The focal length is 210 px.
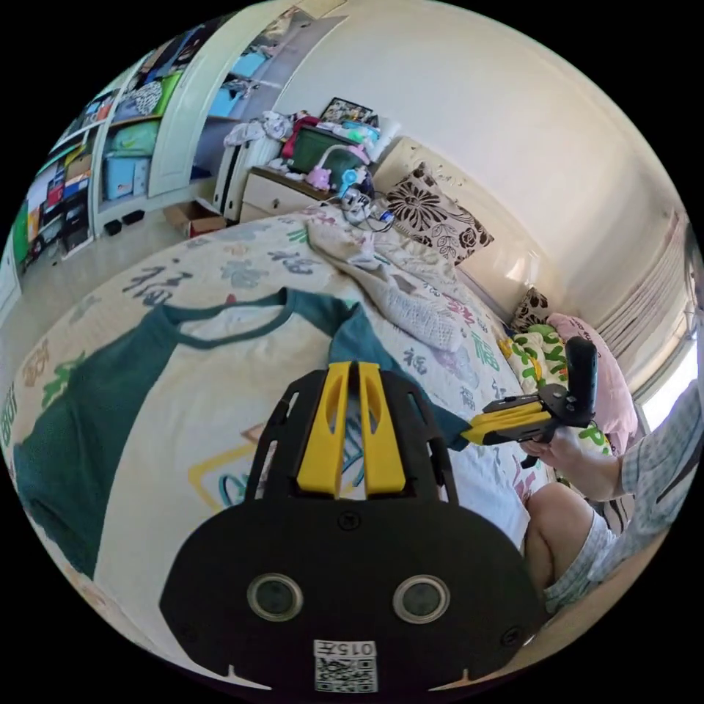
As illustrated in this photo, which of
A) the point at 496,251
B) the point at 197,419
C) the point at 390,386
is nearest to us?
the point at 390,386

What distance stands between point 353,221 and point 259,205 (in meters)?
0.617

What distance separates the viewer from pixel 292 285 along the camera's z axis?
0.367m

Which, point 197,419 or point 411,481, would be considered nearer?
point 411,481

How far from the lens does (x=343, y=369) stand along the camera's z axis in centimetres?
11.5

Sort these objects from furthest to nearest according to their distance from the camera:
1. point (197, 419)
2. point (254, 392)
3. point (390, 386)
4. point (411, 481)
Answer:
point (254, 392), point (197, 419), point (390, 386), point (411, 481)

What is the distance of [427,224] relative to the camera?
0.913 metres

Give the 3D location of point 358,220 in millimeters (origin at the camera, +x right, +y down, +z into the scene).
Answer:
(17, -613, 792)

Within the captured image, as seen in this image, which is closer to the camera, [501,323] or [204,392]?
[204,392]

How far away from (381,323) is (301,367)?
0.228 meters

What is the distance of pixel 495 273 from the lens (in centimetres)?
122.4

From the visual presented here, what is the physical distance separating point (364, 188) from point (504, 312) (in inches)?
52.48

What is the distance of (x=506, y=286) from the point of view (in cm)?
124.9

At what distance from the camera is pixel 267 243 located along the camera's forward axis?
16.49 inches

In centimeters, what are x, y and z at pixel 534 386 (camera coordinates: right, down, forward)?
(81.4, 12.5, 70.9)

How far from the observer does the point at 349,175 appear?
2.784 feet

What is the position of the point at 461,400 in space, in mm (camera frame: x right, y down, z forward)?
(235, 90, 410)

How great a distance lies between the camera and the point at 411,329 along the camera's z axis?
1.479 feet

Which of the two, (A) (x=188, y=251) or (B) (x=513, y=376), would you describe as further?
(B) (x=513, y=376)

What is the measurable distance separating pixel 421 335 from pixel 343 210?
786 millimetres

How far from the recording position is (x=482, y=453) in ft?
1.103

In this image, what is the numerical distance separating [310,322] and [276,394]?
13.7cm

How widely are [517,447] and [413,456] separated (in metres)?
0.585
